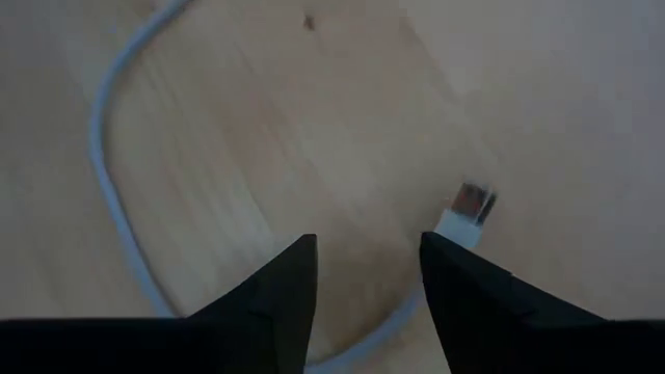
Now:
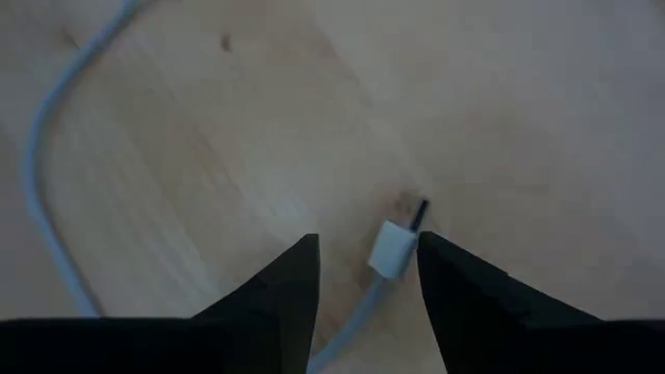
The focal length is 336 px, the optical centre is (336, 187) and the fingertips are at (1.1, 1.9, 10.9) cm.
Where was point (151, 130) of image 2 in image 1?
[225, 99]
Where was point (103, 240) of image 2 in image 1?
[166, 202]
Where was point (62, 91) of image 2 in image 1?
[136, 51]
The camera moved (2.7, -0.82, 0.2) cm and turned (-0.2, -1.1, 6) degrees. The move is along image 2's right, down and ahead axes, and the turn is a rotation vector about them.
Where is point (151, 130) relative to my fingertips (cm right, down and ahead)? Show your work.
Match in image 1: (225, 99)
Lens distortion: small
Without the rotation = (225, 99) rotated by (0.2, 1.1, -6) degrees = (223, 110)
Disparity in x = 223 - 151 = 72 px
Pixels from centre = 223 - 336 = -113 px
Depth = (focal length * move right - pixels from centre * move ahead) / disparity = (336 * 2.7 - (-113) * 0.2) / 72 = (907.2 - (-22.6)) / 72 = 929.8 / 72 = 12.9 cm
Right of the camera = (x - centre x) * depth / focal length = (151 - 336) * 12.9 / 336 = -7.1 cm
Down from the camera = (y - centre y) * depth / focal length = (130 - 187) * 12.9 / 336 = -2.2 cm
From the fingertips = (right, down, depth) - fingertips = (-7.1, -2.2, 12.9) - (1.1, 1.9, 10.9) = (-8.2, -4.1, 2.0) cm
If I closed now, would that point be between the fingertips? no
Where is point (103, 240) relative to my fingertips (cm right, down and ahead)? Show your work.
Match in image 1: (166, 202)
Lens distortion: small
Without the rotation = (166, 202) rotated by (0.2, 1.1, -6) degrees = (176, 218)
Disparity in x = 176 - 103 = 73 px
Pixels from centre = 176 - 336 = -160 px
Depth = (focal length * move right - pixels from centre * move ahead) / disparity = (336 * 2.7 - (-160) * 0.2) / 73 = (907.2 - (-32)) / 73 = 939.2 / 73 = 12.9 cm
Right of the camera ~ -9.1 cm
Down from the camera ~ 2.1 cm
From the fingertips = (right, down, depth) - fingertips = (-9.1, 2.1, 12.9) - (1.1, 1.9, 10.9) = (-10.2, 0.2, 2.0) cm
If I closed now, would that point be between the fingertips? no
